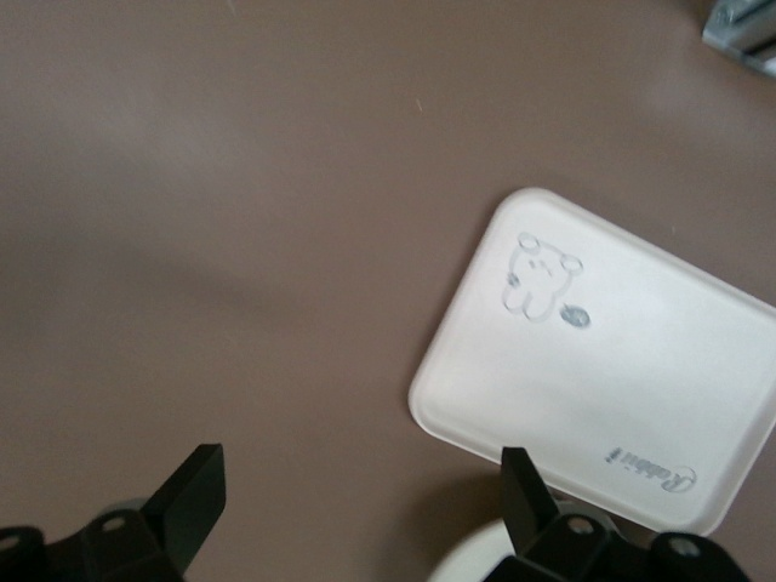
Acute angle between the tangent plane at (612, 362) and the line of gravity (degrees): 89
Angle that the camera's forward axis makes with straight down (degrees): 7
